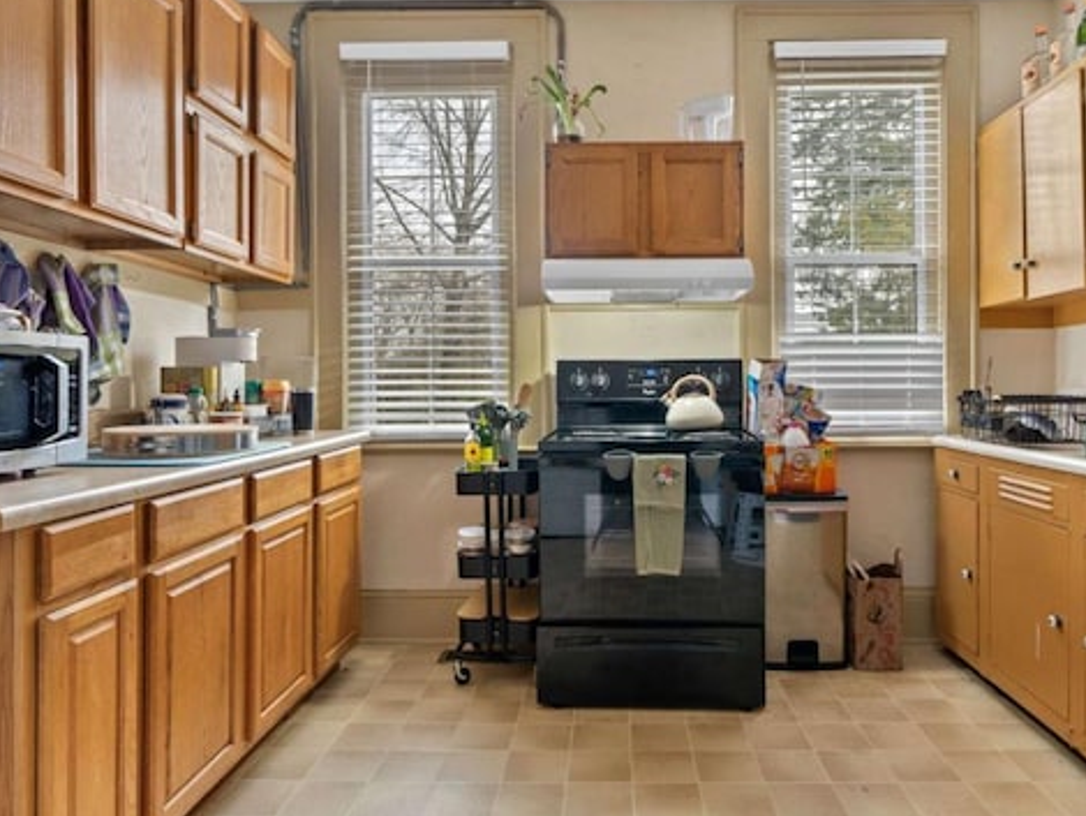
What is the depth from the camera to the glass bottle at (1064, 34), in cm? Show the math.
Edge pixels: (1063, 1), (1058, 73)
True size parallel to the image plane: about 27.0 cm
Apparent size = sqrt((1063 - 1058)^2 + (73 - 1)^2) = 72 px
Focal length: about 770 px
Distance = focal length * true size / apparent size = 770 * 27.0 / 72 = 288.8 cm
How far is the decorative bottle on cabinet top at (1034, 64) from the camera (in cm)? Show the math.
Edge pixels: (1047, 25), (1022, 96)
True size parallel to the image plane: about 28.6 cm
Apparent size = sqrt((1047 - 1022)^2 + (96 - 25)^2) = 75 px
Distance = focal length * true size / apparent size = 770 * 28.6 / 75 = 293.6 cm
